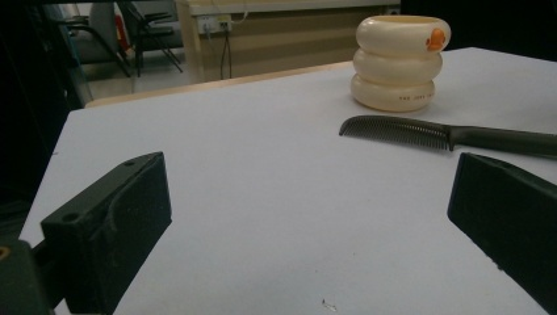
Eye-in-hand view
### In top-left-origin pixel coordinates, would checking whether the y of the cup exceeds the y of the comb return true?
no

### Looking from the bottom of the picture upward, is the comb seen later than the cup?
no

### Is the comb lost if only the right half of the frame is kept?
no

